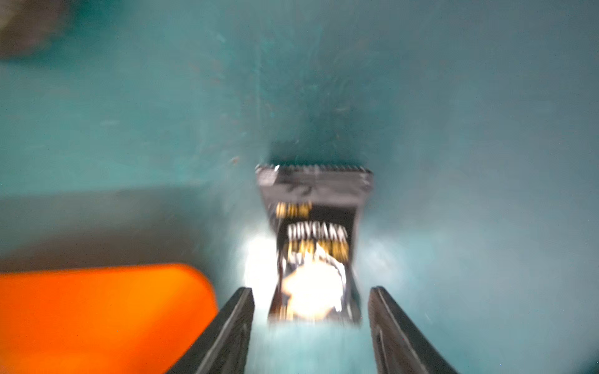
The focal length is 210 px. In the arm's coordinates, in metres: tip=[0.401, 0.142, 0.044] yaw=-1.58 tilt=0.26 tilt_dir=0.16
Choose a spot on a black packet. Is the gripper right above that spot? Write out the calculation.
Black packet: at (314, 198)
Where the gripper would land: (313, 288)
Offset right in the image: about 0.000 m
Offset up in the image: about 0.044 m
Image right, in the arm's axes = (cos(yaw), sin(yaw)) = (cos(-1.58), sin(-1.58)) = (-0.009, -1.000)
Image up, in the arm's axes = (-sin(yaw), cos(yaw)) = (1.000, -0.009)
Move = offset right * image right + offset up * image up = 0.000 * (-0.009, -1.000) + 0.044 * (1.000, -0.009) = (0.044, 0.000) m
New position = tip + move = (0.401, 0.142) + (0.044, 0.000) = (0.445, 0.142) m
Distance to move = sqrt(0.044^2 + 0.000^2) = 0.044 m
Lined up (within 0.02 m)? 0.044 >= 0.02, so no
